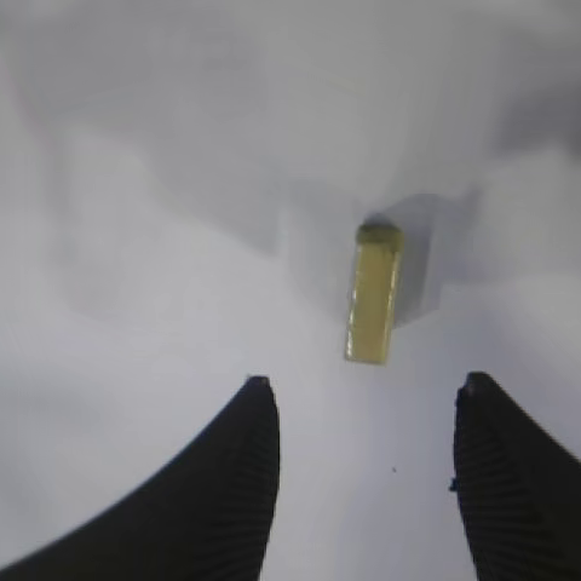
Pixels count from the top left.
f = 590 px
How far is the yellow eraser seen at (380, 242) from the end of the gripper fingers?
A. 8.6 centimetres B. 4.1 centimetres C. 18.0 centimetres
B.
